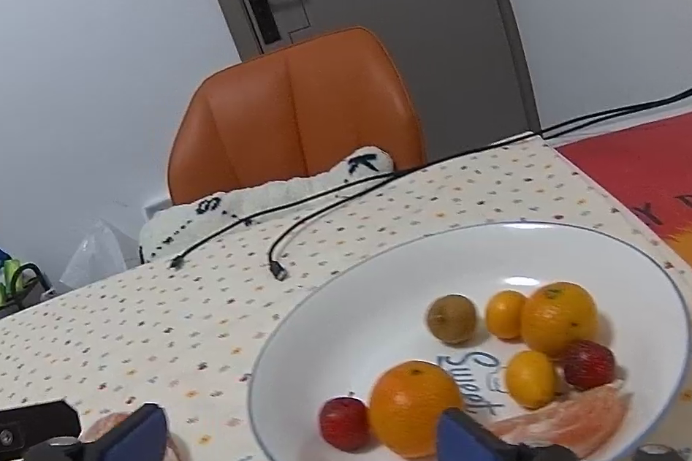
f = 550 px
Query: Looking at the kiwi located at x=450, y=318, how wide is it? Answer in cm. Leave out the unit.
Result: 2.8
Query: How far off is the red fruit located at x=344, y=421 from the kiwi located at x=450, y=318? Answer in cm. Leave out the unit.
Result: 8.0
